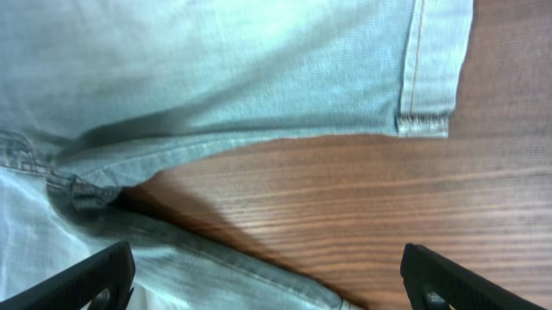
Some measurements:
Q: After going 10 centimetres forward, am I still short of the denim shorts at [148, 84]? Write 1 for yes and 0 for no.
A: 1
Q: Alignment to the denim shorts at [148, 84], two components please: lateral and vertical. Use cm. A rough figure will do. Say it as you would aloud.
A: Left by ten centimetres / up by three centimetres
